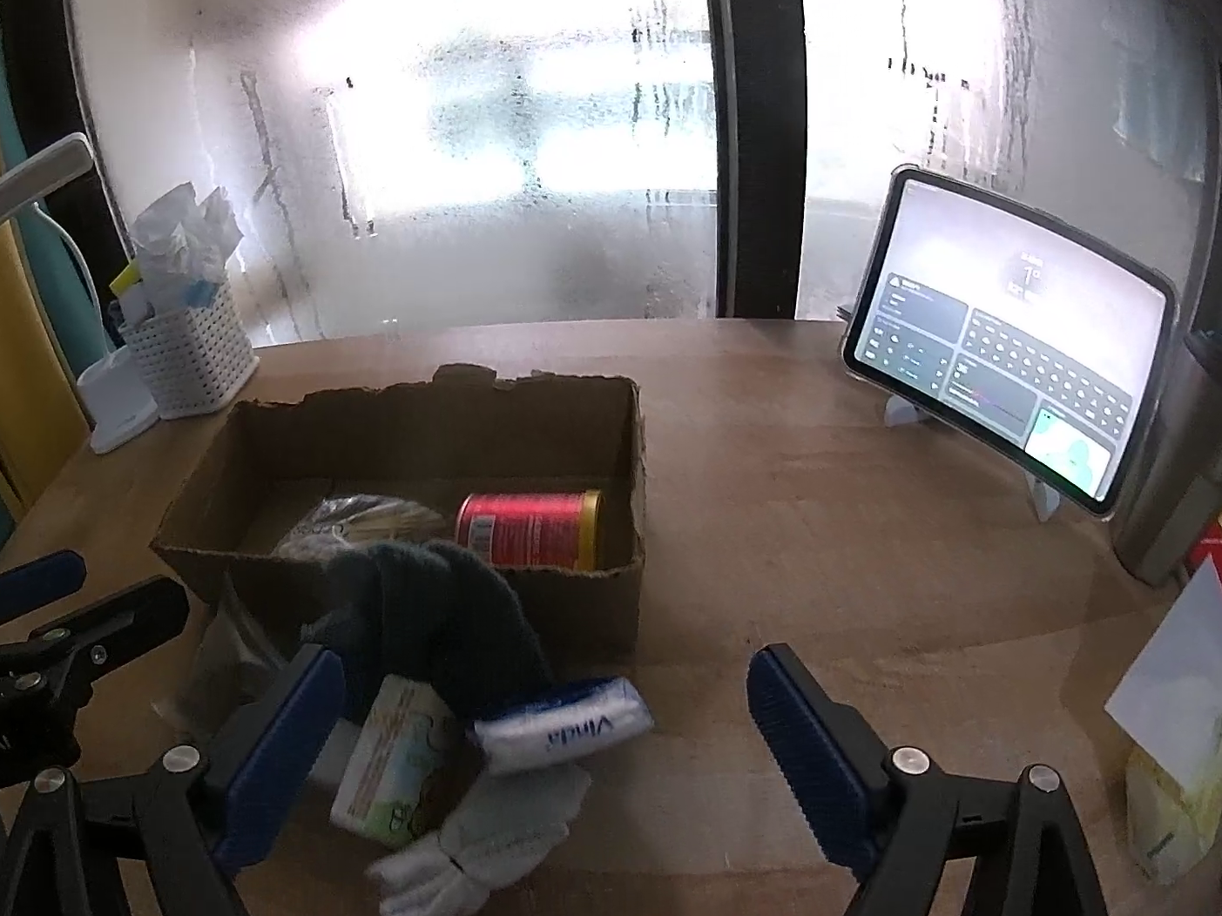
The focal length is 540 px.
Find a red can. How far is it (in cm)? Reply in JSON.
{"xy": [532, 528], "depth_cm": 22.0}
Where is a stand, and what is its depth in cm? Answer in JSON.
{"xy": [901, 414], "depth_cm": 31.8}
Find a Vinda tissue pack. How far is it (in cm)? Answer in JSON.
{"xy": [563, 724], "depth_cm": 15.0}
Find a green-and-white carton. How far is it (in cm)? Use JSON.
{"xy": [401, 767], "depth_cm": 16.5}
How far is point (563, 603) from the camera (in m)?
0.21
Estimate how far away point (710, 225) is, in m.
0.46
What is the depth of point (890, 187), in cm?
29.0
